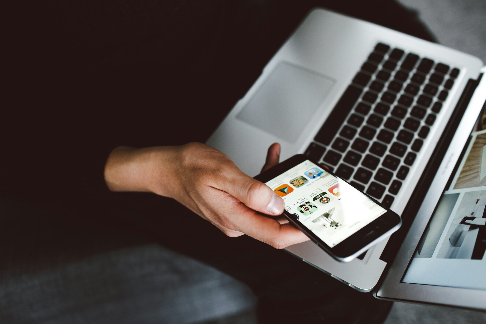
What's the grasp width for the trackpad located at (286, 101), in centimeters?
12 centimeters

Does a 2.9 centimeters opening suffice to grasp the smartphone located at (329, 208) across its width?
Nope

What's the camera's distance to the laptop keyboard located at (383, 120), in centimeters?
46 centimeters

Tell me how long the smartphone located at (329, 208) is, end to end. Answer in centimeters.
14 centimeters

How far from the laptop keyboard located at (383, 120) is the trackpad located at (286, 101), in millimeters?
128 millimeters

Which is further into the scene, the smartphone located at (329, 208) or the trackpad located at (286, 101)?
The trackpad

